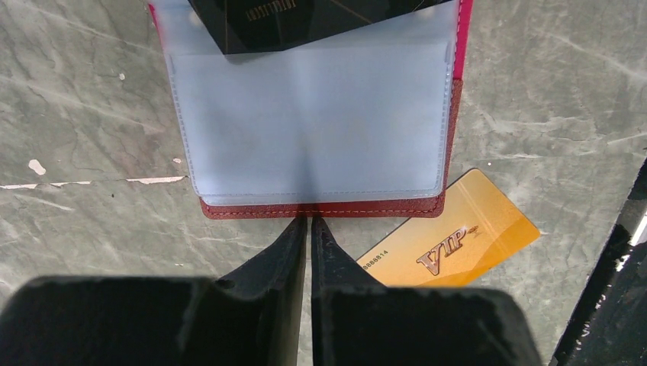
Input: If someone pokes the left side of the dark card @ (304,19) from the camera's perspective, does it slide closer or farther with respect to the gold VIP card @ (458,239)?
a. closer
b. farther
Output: a
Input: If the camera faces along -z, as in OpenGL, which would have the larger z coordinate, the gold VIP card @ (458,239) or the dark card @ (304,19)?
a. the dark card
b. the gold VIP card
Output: a
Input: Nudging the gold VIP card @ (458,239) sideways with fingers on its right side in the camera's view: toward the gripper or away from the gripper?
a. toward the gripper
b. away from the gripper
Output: a
